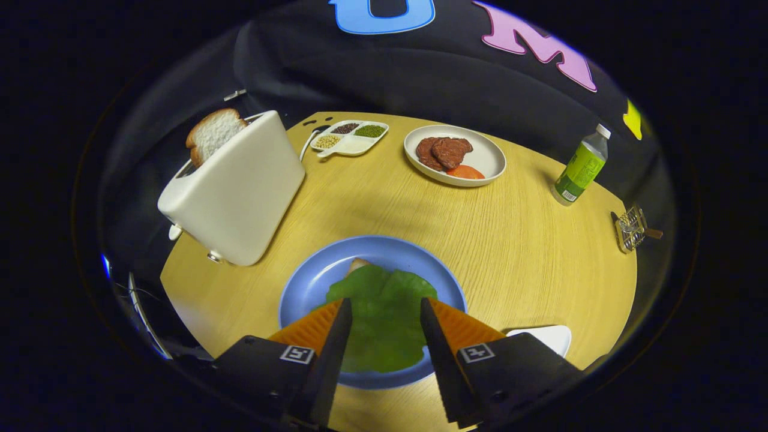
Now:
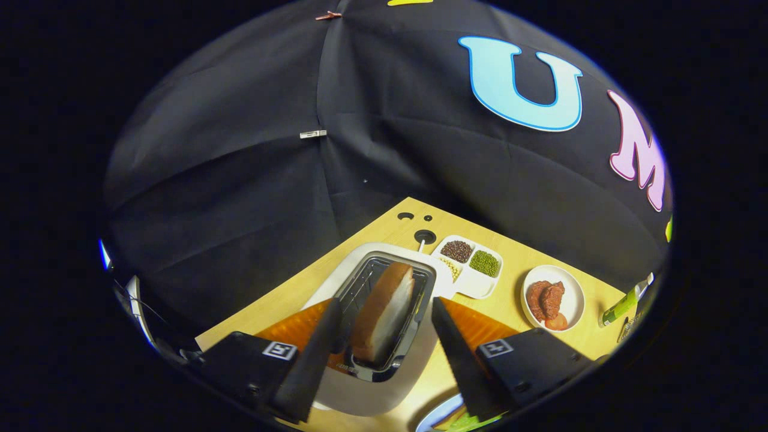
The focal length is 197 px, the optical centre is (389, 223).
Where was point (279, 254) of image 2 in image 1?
hidden
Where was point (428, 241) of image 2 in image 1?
[321, 130]
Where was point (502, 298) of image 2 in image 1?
[386, 153]
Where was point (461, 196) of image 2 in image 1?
[357, 99]
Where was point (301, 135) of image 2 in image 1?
[225, 99]
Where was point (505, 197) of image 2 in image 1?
[392, 87]
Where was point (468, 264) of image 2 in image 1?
[350, 133]
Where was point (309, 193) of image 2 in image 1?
hidden
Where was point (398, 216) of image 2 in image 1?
[304, 124]
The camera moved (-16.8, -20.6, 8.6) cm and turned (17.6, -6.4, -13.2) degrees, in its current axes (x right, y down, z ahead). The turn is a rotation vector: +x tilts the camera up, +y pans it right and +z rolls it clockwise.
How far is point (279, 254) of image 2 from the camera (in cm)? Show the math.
Match in image 1: hidden, so can't triangulate
Depth by eye ≈ 65.3 cm
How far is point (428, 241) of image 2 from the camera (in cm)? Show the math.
Match in image 1: (321, 130)
Lens distortion: too large to triangulate
Depth by eye ≈ 46.5 cm
